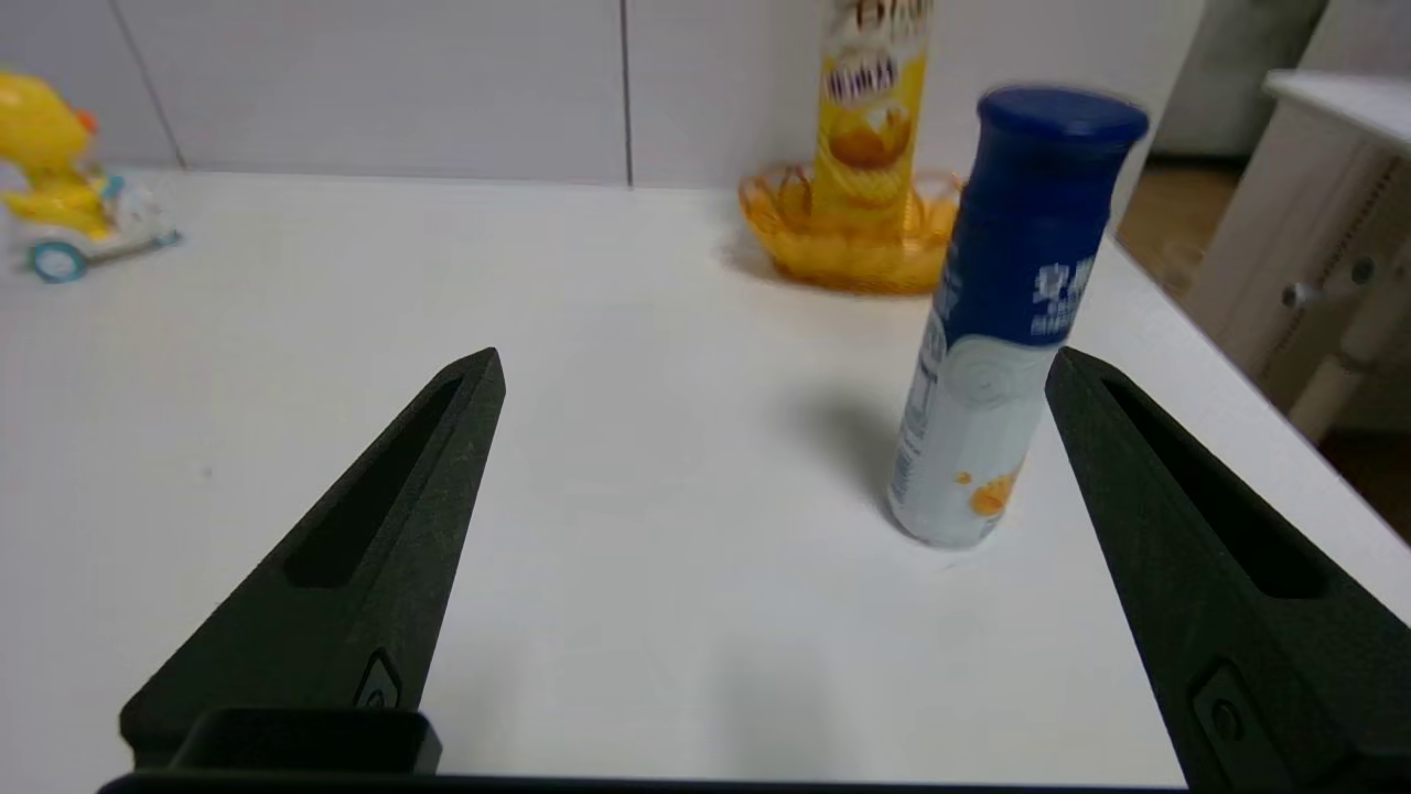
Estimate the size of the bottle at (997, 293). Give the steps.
Real span ≈ 18.0 cm
Opposite edges: (909, 535), (1073, 88)
Apparent span = √((1073 − 909)² + (535 − 88)²) = 476 px
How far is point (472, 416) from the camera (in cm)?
10.5
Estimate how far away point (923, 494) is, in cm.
29.5
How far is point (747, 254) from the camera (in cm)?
53.1
